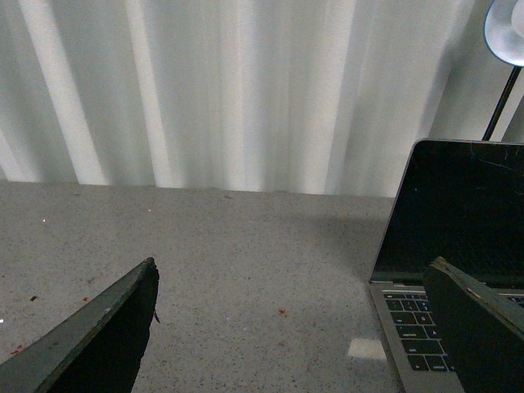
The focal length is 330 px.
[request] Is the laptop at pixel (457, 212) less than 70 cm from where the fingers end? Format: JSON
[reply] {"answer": true}
